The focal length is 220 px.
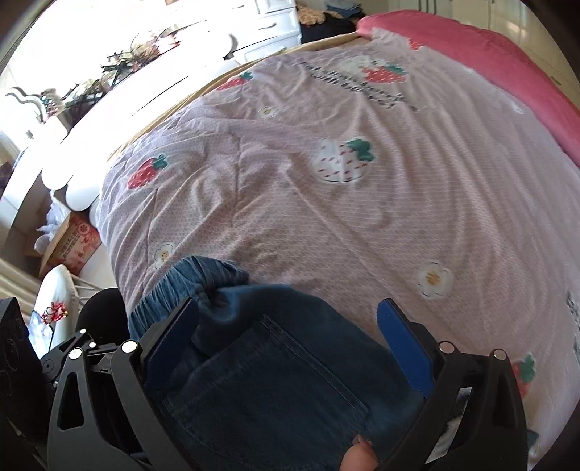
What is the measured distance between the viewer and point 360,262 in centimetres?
17.2

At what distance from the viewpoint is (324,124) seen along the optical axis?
24.7cm

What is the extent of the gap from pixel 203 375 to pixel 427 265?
184mm

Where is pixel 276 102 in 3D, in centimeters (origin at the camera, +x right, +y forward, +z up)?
(-1.8, 29.0, 20.5)

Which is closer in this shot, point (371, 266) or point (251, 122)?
point (371, 266)

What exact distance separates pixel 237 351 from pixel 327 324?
55mm

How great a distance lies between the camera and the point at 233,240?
19.6cm

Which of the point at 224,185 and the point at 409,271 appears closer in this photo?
the point at 409,271

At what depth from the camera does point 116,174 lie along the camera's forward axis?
30.3 centimetres

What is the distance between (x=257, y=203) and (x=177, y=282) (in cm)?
11.6

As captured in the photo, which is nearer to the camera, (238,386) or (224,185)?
(238,386)

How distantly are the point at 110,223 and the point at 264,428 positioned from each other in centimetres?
31.9

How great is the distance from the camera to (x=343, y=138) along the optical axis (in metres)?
0.228

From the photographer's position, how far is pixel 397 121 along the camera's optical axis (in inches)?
9.19

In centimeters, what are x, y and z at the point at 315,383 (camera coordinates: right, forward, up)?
(1.6, 11.3, -8.7)

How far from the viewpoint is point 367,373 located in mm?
110

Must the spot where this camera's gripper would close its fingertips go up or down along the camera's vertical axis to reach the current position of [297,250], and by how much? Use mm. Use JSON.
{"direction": "up", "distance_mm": 26}

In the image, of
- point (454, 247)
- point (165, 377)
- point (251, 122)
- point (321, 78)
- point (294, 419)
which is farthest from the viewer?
point (321, 78)

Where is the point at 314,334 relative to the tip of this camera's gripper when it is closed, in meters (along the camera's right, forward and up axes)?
(0.014, -0.008, -0.019)

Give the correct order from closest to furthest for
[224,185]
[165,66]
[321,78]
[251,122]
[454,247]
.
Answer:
[454,247] → [224,185] → [251,122] → [321,78] → [165,66]

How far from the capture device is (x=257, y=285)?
124 millimetres

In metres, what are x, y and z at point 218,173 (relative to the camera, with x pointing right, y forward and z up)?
(-0.081, 0.241, 0.076)

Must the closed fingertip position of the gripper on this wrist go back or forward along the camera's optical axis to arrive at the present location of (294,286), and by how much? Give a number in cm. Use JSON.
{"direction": "forward", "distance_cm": 4.1}

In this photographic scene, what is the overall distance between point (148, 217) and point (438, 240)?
312mm

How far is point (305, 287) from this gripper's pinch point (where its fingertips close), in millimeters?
41

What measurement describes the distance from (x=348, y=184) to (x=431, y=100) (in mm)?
239

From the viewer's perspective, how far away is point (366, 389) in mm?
108
